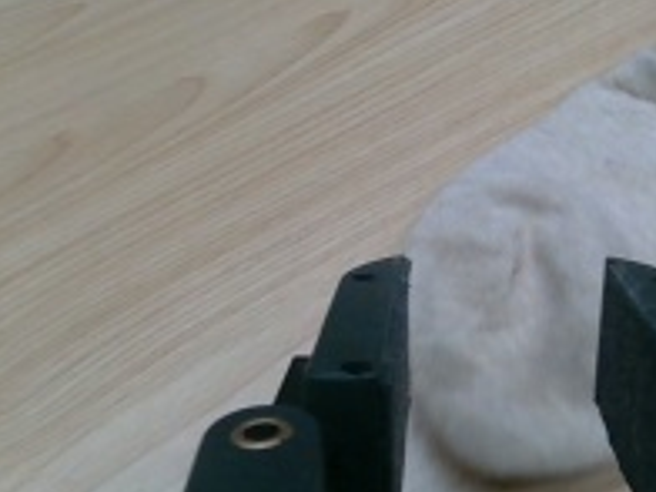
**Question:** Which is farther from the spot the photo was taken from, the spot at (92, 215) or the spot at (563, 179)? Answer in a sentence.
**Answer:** The spot at (92, 215) is further away.

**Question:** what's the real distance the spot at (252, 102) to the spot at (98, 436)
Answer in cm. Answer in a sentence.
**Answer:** My estimate is 10.5 cm.

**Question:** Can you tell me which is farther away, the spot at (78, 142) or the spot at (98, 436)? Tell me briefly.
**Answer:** Looks like the spot at (78, 142).

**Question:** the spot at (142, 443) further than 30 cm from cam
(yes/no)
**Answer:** no

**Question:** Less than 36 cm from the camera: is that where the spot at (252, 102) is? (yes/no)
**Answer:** yes

